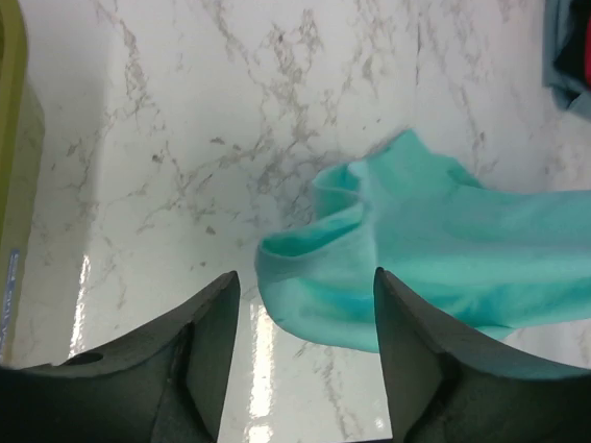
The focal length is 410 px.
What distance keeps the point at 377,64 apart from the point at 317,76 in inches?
3.39

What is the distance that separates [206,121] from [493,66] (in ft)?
1.363

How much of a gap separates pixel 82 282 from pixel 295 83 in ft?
0.969

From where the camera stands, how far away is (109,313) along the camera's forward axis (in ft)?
1.219

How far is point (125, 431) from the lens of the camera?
6.0 centimetres

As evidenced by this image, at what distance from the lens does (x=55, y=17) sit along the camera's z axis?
379mm

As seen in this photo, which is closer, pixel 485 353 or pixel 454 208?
pixel 485 353

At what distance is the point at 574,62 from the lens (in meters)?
0.564

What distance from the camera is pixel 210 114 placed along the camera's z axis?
420 mm

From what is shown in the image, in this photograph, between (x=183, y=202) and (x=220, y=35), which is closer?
(x=183, y=202)

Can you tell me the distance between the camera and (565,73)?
578 millimetres

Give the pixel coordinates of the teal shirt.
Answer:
(470, 249)

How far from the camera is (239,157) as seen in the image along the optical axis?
42.7cm

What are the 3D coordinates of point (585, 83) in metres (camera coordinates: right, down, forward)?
(0.411, -0.196, 0.564)

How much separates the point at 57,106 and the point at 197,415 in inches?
14.48

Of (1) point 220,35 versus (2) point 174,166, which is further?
(1) point 220,35

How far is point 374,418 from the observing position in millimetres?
454

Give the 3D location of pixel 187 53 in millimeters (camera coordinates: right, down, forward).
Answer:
(-109, -169, 417)
